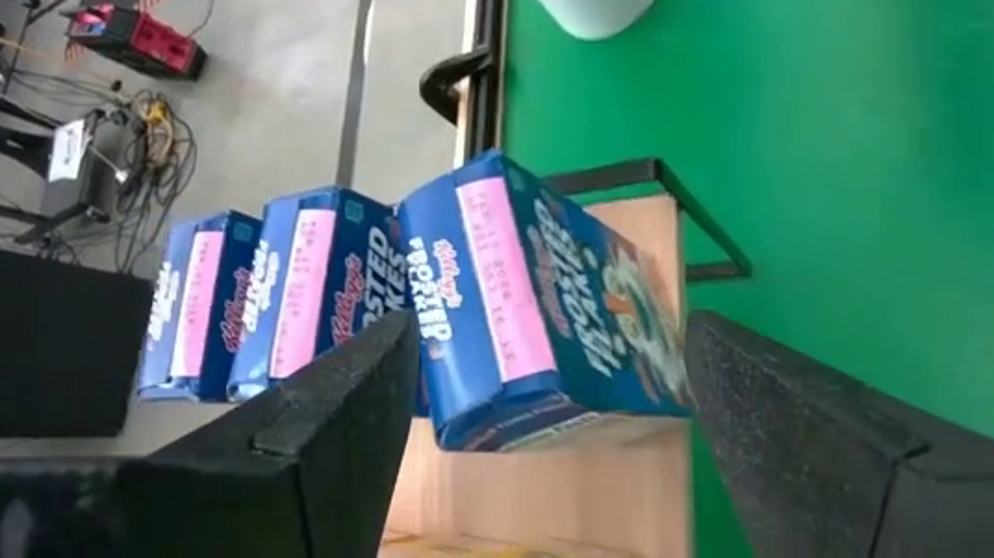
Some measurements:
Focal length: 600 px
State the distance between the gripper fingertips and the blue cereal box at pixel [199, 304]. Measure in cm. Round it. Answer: 16 cm
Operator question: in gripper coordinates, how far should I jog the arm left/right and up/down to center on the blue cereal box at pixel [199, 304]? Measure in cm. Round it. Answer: 12 cm to the left; 5 cm down
